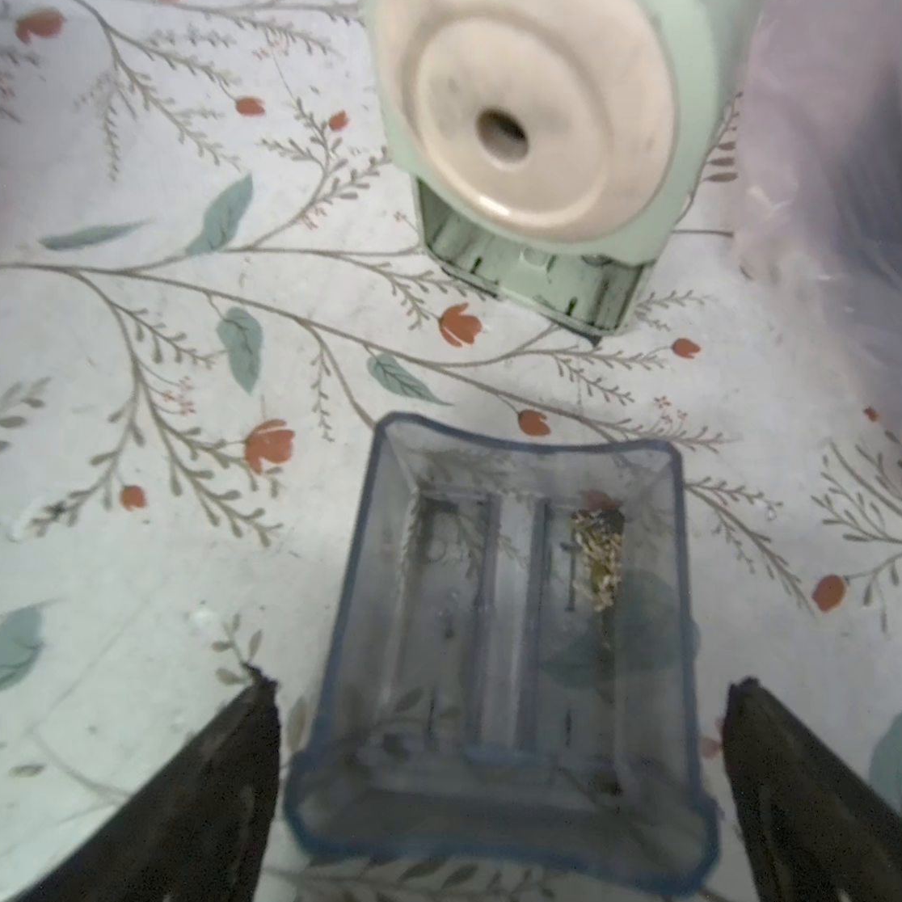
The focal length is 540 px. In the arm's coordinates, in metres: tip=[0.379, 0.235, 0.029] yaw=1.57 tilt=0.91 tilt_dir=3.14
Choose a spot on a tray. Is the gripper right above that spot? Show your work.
Tray: at (504, 643)
Where the gripper would land: (507, 719)
Offset right in the image ≈ -0.001 m
Offset up in the image ≈ 0.013 m
Image right, in the arm's axes = (cos(yaw), sin(yaw)) = (cos(1.57), sin(1.57)) = (0.001, 1.000)
Image up, in the arm's axes = (-sin(yaw), cos(yaw)) = (-1.000, 0.001)
Move = offset right × image right + offset up × image up = -0.001 × (0.001, 1.000) + 0.013 × (-1.000, 0.001) = (-0.013, -0.001) m
New position = tip + move = (0.379, 0.235) + (-0.013, -0.001) = (0.366, 0.234) m
Length of the move = √((-0.013)² + (-0.001)²) = 0.013 m
Lined up (within 0.02 m)? 0.013 < 0.02, so yes
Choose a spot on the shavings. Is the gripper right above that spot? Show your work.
Shavings: at (601, 550)
Where the gripper would land: (507, 719)
Offset right in the image ≈ 0.021 m
Offset up in the image ≈ 0.031 m
Image right, in the arm's axes = (cos(yaw), sin(yaw)) = (cos(1.57), sin(1.57)) = (0.001, 1.000)
Image up, in the arm's axes = (-sin(yaw), cos(yaw)) = (-1.000, 0.001)
Move = offset right × image right + offset up × image up = 0.021 × (0.001, 1.000) + 0.031 × (-1.000, 0.001) = (-0.031, 0.021) m
New position = tip + move = (0.379, 0.235) + (-0.031, 0.021) = (0.348, 0.256) m
Length of the move = √((-0.031)² + 0.021²) = 0.037 m
Lined up (within 0.02 m)? 0.037 ≥ 0.02, so no
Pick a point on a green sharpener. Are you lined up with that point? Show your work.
Green sharpener: at (534, 106)
Where the gripper would land: (507, 719)
Offset right in the image ≈ 0.003 m
Offset up in the image ≈ 0.073 m
Image right, in the arm's axes = (cos(yaw), sin(yaw)) = (cos(1.57), sin(1.57)) = (0.001, 1.000)
Image up, in the arm's axes = (-sin(yaw), cos(yaw)) = (-1.000, 0.001)
Move = offset right × image right + offset up × image up = 0.003 × (0.001, 1.000) + 0.073 × (-1.000, 0.001) = (-0.073, 0.003) m
New position = tip + move = (0.379, 0.235) + (-0.073, 0.003) = (0.306, 0.238) m
Length of the move = √((-0.073)² + 0.003²) = 0.073 m
Lined up (within 0.02 m)? 0.073 ≥ 0.02, so no
